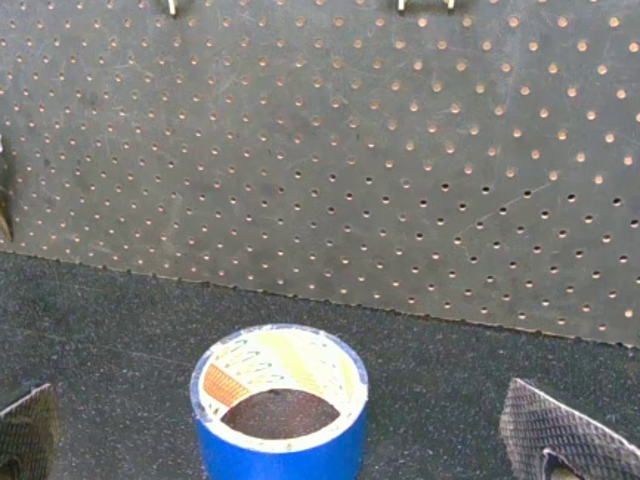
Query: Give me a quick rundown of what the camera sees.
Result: A roll of blue tape sits on a dark speckled surface, between two textured gripper fingers at the lower edges. Behind it is a grey pegboard with rows of small holes, and the ends of a few light-coloured pegs or hooks show at the top.
Query: depth from camera for the spot at (395, 293)
Result: 38.1 cm.
Query: Looking at this photo, what's the depth of the blue tape roll @ (283, 412)?
Result: 29.9 cm.
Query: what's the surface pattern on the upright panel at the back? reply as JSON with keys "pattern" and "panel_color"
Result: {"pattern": "grid of small round holes", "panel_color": "dark grey"}
Query: The spot at (25, 237) or the spot at (364, 191): which one is nearer the camera?
Result: The spot at (364, 191).
Query: Is the spot at (16, 114) further back in the scene than the spot at (426, 378)? Yes or no?
Result: Yes.
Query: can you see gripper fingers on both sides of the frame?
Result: Yes, on both sides.
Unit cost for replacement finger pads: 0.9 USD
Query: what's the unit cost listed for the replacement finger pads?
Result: The replacement finger pads are listed at 0.9 USD each.
